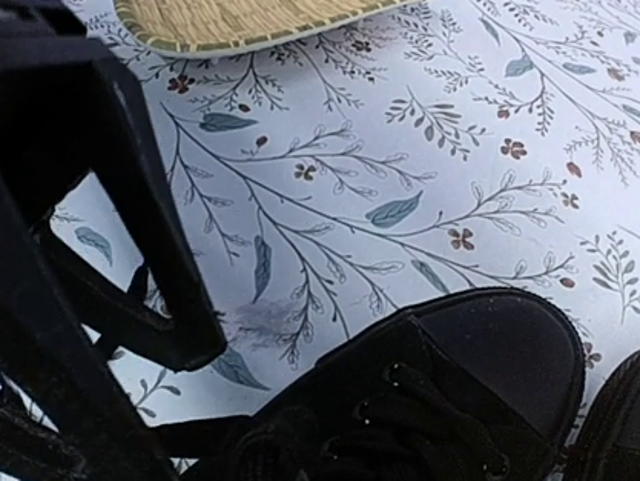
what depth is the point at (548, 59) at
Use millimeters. about 353 mm
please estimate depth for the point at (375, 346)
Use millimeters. about 179 mm
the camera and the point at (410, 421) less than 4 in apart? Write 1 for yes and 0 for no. 0
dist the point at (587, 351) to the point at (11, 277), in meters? about 0.229 m
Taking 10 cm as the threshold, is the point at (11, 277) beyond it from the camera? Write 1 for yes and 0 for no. 0
